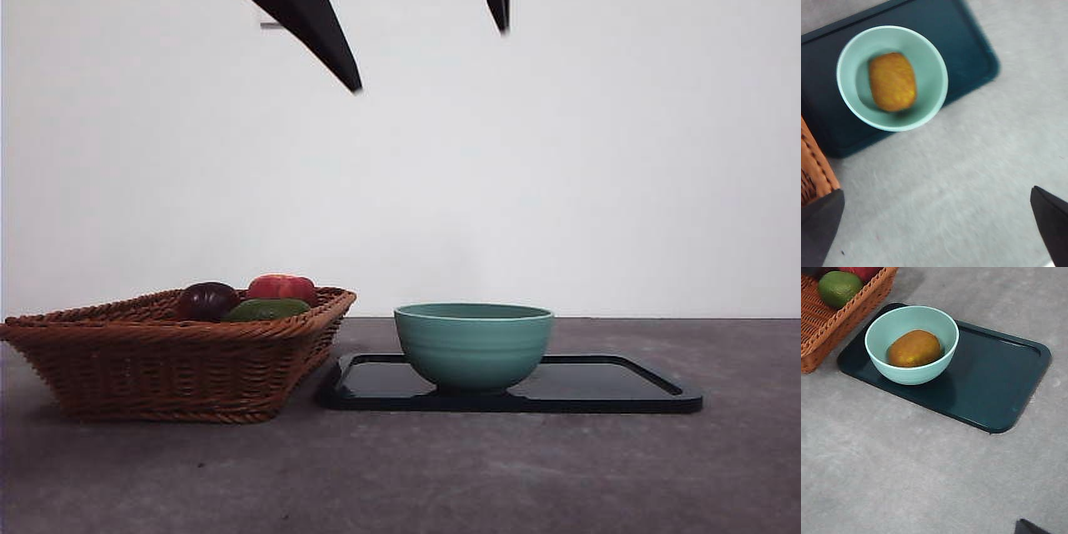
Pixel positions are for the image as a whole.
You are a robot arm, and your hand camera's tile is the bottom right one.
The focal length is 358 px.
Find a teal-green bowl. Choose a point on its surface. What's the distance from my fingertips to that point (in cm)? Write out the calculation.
Where the fingertips would meet: at (885, 531), depth ≈ 12.3 cm
Teal-green bowl: at (880, 338), depth ≈ 49.2 cm
Ahead = object depth - fingertip depth = 49.2 - 12.3 = 36.9 cm
Right of the fingertips ≈ -0.4 cm
Down from the fingertips ≈ -17.6 cm
Distance = √(ahead² + right² + down²) = √(36.9² + (-0.4)² + (-17.6)²) = 40.9 cm
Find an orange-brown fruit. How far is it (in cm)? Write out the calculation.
Position in the image: (914, 348)
Edge pixels: (888, 348), (941, 348)
Size in pixels = 941 - 888 = 53 px
Real size ≈ 7.1 cm
Depth = focal length × real size / size in pixels = 358 × 7.1 / 53 = 48.0 cm
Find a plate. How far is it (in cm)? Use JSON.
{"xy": [995, 375], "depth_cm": 47.8}
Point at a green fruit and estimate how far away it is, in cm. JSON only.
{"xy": [838, 288], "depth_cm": 54.1}
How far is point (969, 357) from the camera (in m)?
0.50
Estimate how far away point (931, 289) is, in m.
0.60
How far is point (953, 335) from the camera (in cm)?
46.0
